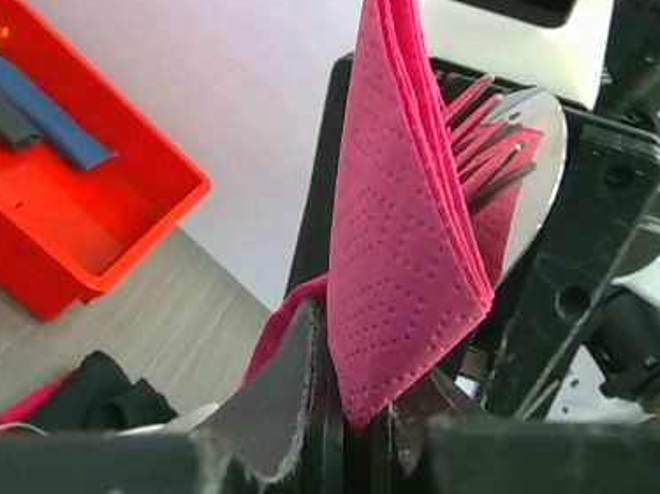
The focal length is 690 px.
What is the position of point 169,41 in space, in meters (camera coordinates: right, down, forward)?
(-0.192, -0.248, 0.838)

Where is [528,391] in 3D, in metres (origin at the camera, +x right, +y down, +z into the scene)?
(0.052, 0.038, 0.178)

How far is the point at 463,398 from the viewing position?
0.09m

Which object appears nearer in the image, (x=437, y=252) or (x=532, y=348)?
(x=437, y=252)

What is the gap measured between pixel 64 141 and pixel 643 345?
2.028 feet

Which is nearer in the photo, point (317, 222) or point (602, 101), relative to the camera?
point (317, 222)

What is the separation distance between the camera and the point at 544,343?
7.00 inches

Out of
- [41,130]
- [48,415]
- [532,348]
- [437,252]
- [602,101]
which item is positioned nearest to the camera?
[437,252]

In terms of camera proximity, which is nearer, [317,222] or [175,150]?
[317,222]

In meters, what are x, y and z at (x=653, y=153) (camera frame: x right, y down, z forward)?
(0.081, -0.023, 0.168)

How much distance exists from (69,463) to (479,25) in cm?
18.7

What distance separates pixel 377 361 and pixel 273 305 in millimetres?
873

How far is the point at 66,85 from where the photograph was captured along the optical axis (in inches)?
31.66

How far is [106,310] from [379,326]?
64.3 centimetres

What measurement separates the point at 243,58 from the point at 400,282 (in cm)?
78.9

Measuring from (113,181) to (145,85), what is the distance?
134 mm

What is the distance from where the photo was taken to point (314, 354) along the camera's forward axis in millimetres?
110

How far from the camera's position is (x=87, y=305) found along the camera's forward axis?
654mm

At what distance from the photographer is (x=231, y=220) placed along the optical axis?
3.000 ft

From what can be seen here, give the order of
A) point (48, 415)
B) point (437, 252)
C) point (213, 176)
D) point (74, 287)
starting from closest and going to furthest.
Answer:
1. point (437, 252)
2. point (48, 415)
3. point (74, 287)
4. point (213, 176)

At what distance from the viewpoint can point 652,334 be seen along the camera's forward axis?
1.640ft

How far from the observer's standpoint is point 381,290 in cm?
8.8

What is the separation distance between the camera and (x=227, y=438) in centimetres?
7.7
